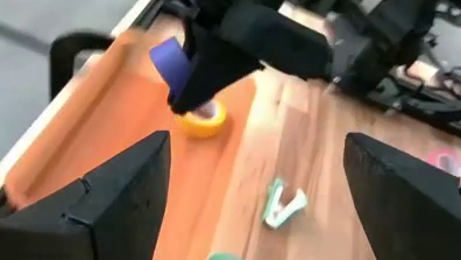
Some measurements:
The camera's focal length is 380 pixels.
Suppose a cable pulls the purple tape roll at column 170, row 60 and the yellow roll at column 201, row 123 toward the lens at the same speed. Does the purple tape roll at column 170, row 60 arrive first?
yes
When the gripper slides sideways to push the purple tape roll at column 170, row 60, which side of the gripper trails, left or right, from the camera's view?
right
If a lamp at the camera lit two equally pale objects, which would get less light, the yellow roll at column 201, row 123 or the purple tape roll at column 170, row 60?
the yellow roll
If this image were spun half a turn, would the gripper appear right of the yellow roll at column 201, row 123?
no
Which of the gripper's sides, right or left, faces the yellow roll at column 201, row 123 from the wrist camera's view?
left
